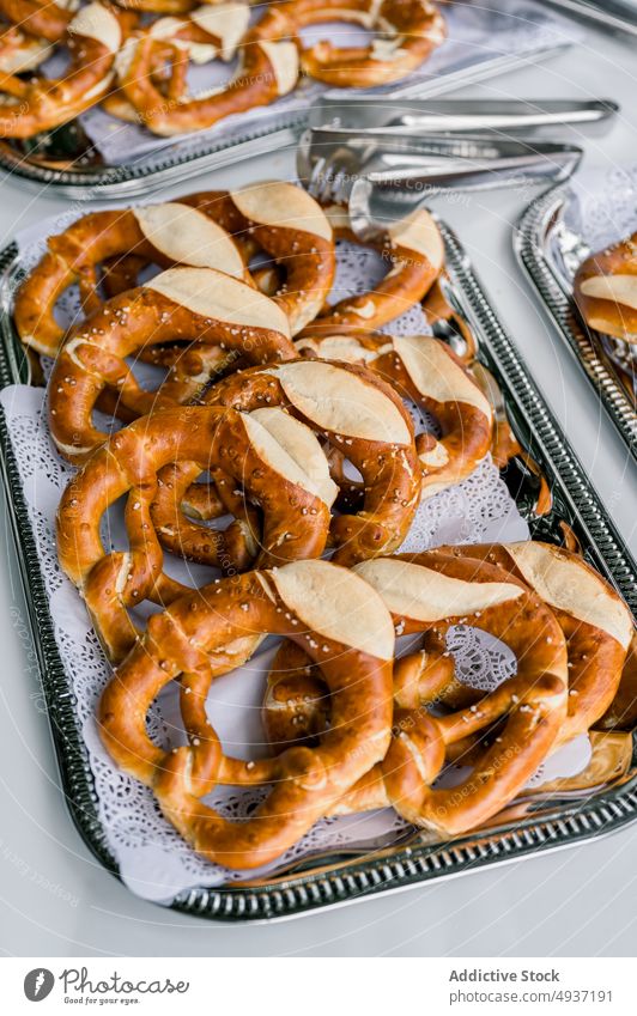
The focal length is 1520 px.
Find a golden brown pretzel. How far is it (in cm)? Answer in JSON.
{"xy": [295, 770], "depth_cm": 64.2}
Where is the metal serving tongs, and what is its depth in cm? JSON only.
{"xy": [456, 114], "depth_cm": 89.1}
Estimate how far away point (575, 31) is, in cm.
99.2
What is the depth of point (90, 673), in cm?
69.4
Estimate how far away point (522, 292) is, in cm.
86.2
